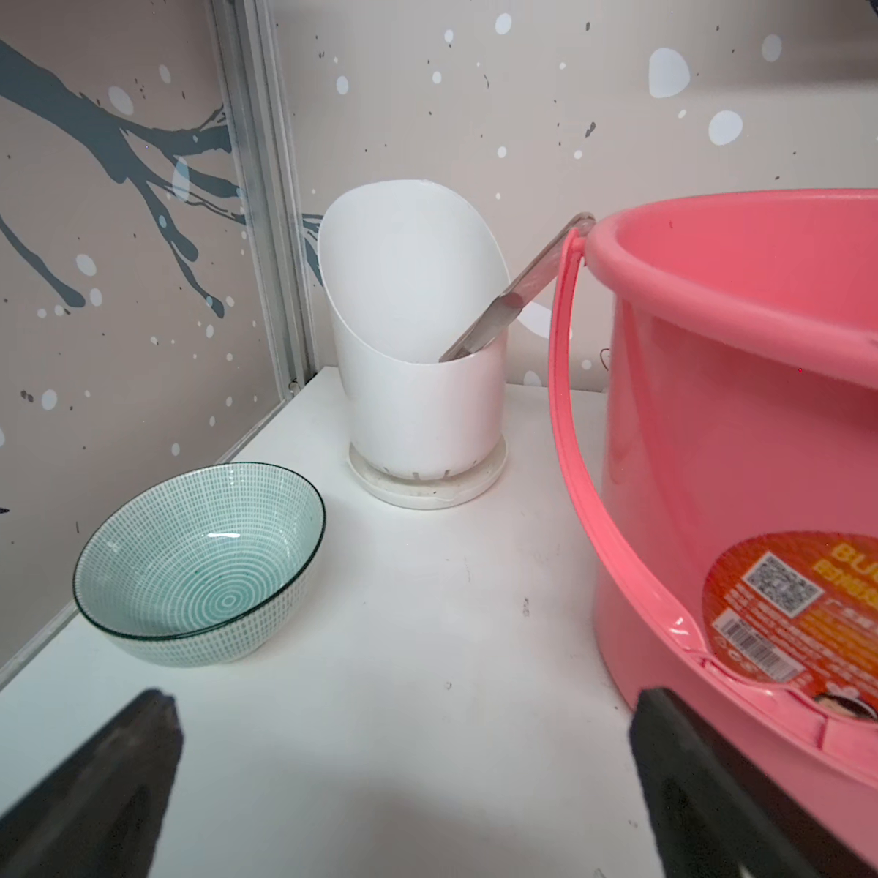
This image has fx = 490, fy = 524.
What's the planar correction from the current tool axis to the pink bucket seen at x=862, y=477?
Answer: Right: 0.096 metres, up: 0.032 metres.
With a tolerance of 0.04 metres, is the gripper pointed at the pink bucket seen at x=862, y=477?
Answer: no
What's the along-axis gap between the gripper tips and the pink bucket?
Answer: 0.026 metres.
